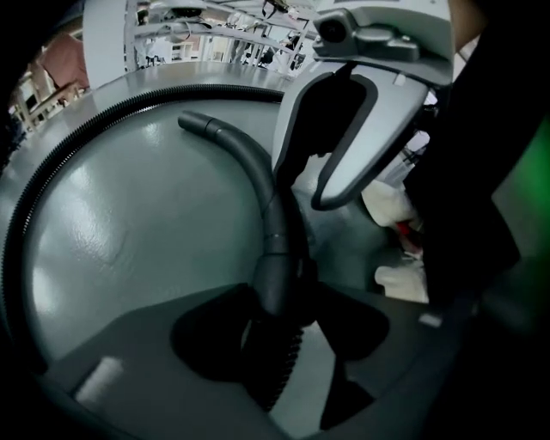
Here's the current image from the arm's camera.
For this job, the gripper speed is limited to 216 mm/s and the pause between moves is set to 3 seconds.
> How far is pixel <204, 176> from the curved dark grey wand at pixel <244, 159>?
About 56 mm apart.
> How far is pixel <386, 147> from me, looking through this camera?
Its depth is about 46 mm.
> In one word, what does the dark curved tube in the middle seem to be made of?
Plastic
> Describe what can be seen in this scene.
A wide-angle view shows a smooth, shiny grey-green surface with a dark ribbed hose looping across it. In the middle, a curved dark tube extends from between the dark gripper jaws at the bottom, and a white and grey gripper-like device with black-edged jaws reaches in from the upper right. Behind them is a bright, cluttered room.
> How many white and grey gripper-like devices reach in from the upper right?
Just one
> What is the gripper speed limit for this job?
216 mm/s
